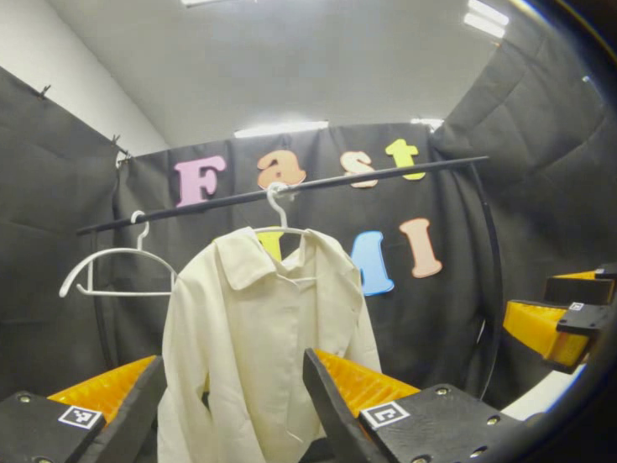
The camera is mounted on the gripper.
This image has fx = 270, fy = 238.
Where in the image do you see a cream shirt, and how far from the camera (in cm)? (249,327), 36.1 cm
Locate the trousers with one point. no trousers in view
